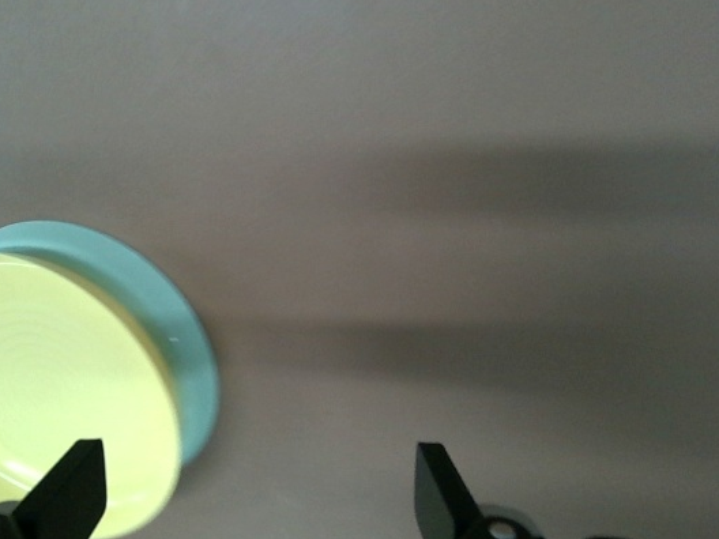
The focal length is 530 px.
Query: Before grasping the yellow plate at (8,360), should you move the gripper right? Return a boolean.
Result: false
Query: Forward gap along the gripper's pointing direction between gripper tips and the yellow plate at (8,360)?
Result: about 15.7 centimeters
